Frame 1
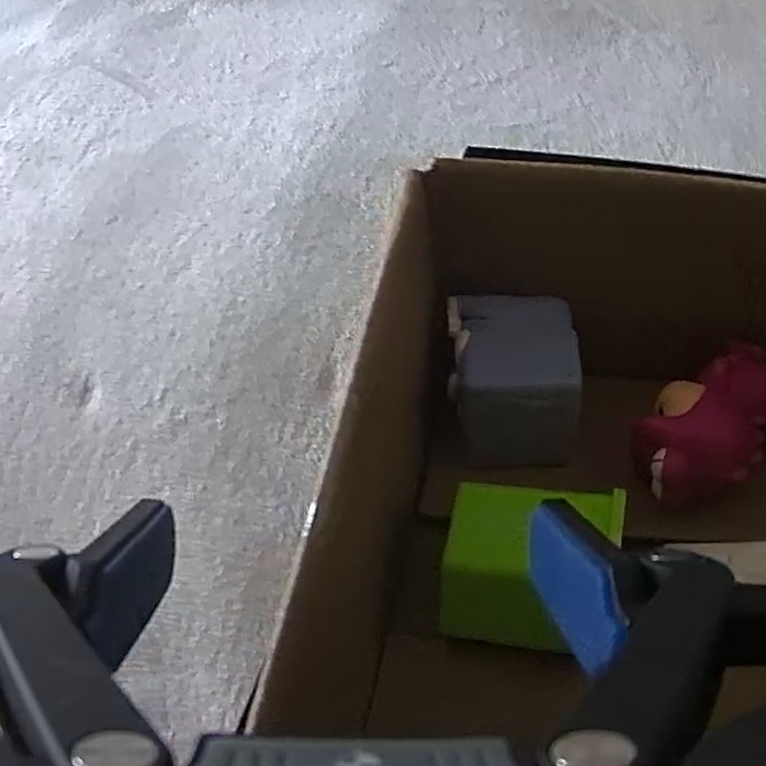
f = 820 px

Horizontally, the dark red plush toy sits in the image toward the right.
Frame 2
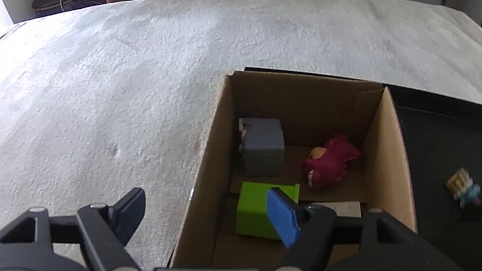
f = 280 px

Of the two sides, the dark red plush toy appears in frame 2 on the right.
